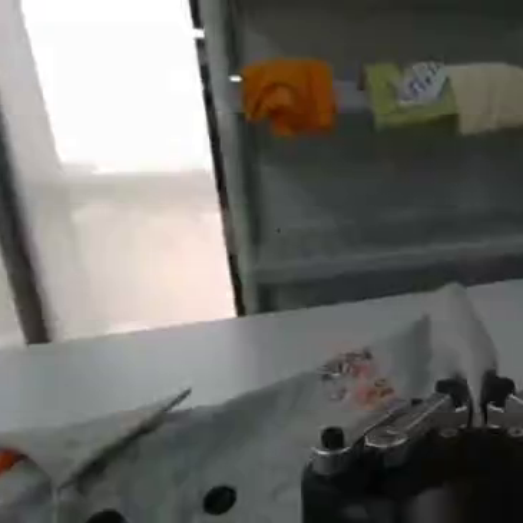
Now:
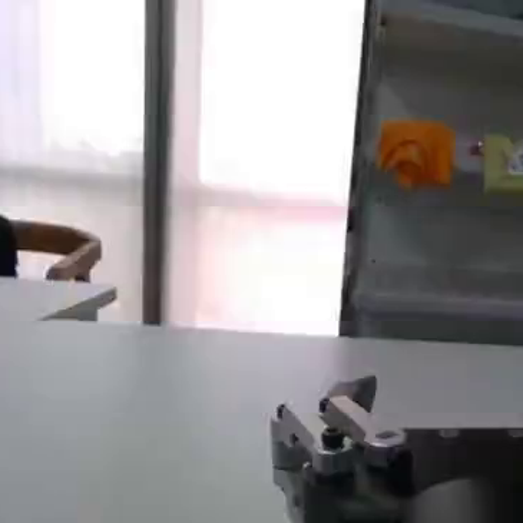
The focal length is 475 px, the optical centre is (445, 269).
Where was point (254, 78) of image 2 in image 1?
[91, 42]
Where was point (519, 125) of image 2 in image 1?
[411, 54]
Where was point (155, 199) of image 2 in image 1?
[3, 206]
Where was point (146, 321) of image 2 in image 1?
[33, 347]
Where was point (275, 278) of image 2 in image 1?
[176, 271]
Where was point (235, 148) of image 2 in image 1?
[90, 130]
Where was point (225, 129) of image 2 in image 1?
[71, 109]
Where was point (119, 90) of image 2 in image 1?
out of view
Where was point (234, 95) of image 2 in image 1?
[71, 66]
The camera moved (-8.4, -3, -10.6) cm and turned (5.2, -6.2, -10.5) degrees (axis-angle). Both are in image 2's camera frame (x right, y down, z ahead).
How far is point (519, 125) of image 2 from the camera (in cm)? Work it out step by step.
In image 1: (411, 54)
Lens distortion: small
Corrected for the turn = (411, 54) rotated by (-5.2, 6.2, 10.5) degrees = (497, 106)
Disparity in x = 497 − 519 = -22 px
Pixels from centre = 497 − 445 = 52 px
Depth = (focal length × move right − pixels from centre × move ahead) / disparity = (475 × (-8.4) − 52 × (-10.6)) / (-22) = (-3990 − (-551.2)) / (-22) = -3438.8 / (-22) = 156.3 cm
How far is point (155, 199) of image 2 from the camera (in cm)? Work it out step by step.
In image 1: (3, 206)
Lens distortion: small
Corrected for the turn = (3, 206) rotated by (-5.2, 6.2, 10.5) degrees = (108, 186)
Disparity in x = 108 − 155 = -47 px
Pixels from centre = 108 − 445 = -337 px
Depth = (focal length × move right − pixels from centre × move ahead) / disparity = (475 × (-8.4) − (-337) × (-10.6)) / (-47) = (-3990 − 3572.2) / (-47) = -7562.2 / (-47) = 160.9 cm
